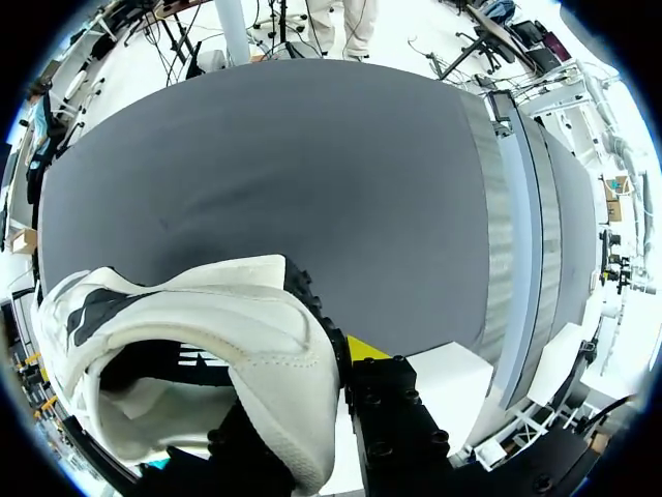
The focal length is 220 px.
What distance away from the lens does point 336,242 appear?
37.9 cm

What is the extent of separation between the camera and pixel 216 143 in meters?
0.33

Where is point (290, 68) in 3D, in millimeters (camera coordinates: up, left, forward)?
(400, 85, 342)

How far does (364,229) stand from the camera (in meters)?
0.39

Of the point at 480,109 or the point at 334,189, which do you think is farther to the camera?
the point at 480,109

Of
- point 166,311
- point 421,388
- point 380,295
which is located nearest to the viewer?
point 166,311

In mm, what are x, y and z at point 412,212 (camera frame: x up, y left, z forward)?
(79, -161, 397)

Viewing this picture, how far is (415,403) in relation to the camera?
0.205 ft

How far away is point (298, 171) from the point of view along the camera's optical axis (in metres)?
0.36

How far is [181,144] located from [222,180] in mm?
138

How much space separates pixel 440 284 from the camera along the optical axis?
0.42 m

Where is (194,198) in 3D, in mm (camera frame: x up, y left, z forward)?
(101, 244, 335)

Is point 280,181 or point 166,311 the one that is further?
point 280,181

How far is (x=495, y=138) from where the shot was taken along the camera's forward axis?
431 mm

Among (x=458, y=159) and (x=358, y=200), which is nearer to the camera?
(x=358, y=200)

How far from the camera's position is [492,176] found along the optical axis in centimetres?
43.1

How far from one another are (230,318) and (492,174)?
635 millimetres

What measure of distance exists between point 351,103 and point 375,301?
39.9 cm

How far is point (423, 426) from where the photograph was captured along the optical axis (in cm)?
5.0

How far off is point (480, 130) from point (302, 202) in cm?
52.6

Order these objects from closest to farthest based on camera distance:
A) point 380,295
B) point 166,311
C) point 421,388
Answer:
point 166,311, point 421,388, point 380,295

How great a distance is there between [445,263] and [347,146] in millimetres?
308

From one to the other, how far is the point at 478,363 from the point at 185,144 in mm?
720
